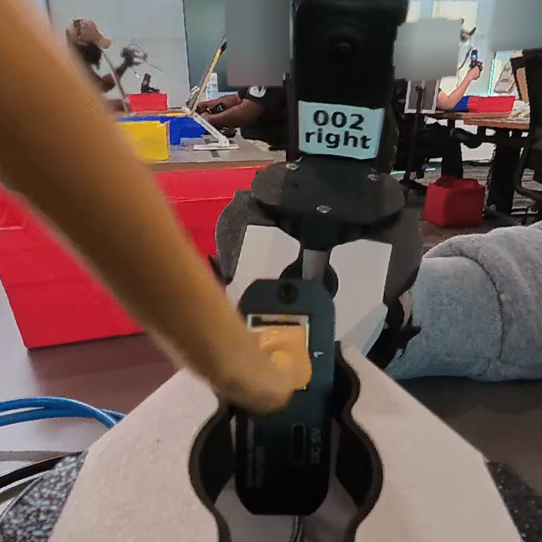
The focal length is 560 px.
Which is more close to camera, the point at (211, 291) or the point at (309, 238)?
the point at (211, 291)
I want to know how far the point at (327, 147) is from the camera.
29.6 cm
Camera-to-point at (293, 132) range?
32.4 cm
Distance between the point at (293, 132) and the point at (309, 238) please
8.0 cm
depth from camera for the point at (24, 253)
41.5 cm
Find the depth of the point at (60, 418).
33.3 cm
